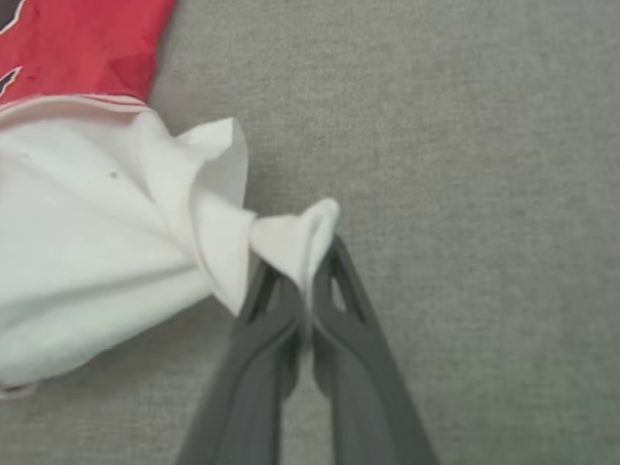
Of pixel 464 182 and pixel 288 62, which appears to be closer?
pixel 464 182

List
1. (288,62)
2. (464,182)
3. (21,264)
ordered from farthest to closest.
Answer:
(288,62), (464,182), (21,264)

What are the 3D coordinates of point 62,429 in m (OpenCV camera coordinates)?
(-0.078, 0.062, 0.156)

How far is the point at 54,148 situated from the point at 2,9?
21.6 centimetres

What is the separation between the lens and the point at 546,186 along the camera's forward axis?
0.550 feet

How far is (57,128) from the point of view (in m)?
0.13

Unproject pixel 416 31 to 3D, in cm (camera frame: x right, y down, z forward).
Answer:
(4.5, -8.6, 21.3)

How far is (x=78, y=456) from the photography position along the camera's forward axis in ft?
0.50

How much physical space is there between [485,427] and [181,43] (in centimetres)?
20.5

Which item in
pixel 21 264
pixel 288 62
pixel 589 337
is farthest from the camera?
pixel 288 62

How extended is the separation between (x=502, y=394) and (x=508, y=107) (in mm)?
103

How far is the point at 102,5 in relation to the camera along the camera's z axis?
25.4 cm

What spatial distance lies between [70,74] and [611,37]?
0.23 metres

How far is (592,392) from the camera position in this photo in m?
0.14

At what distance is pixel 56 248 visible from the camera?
0.387ft

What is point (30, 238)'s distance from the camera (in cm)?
11.9

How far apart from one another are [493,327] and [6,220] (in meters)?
0.14

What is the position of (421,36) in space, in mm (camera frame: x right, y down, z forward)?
(47, -83, 211)

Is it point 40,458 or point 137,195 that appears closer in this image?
point 137,195

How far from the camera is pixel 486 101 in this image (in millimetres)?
188

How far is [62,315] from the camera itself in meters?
0.12

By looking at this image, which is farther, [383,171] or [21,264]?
[383,171]

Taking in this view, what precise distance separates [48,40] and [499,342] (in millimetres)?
249
